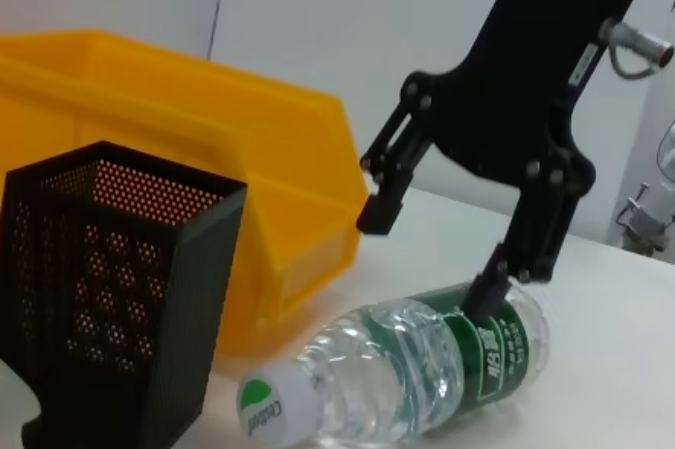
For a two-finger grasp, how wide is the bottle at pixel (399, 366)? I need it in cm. 5.8 centimeters
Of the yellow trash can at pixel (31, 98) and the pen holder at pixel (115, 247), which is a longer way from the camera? the yellow trash can
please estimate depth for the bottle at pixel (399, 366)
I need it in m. 0.400 meters
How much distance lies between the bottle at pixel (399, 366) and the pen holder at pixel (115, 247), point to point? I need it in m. 0.140 meters
